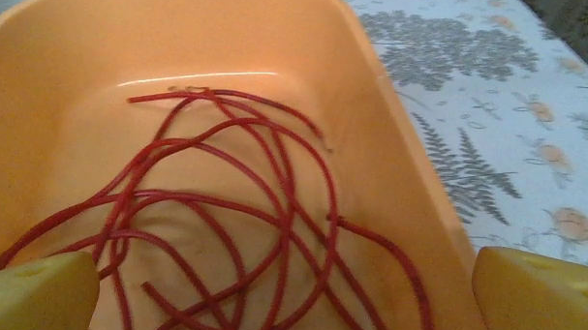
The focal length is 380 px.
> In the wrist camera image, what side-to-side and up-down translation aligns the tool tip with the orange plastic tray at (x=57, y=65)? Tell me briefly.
Approximately 0.116 meters left and 0.018 meters up.
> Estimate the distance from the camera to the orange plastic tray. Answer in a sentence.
I'd estimate 0.194 meters.
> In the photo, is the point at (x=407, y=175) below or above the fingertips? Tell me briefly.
The point at (x=407, y=175) appears above the fingertips in the photo.
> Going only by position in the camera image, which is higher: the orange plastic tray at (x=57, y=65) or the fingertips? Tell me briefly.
The orange plastic tray at (x=57, y=65) is higher in the camera image.
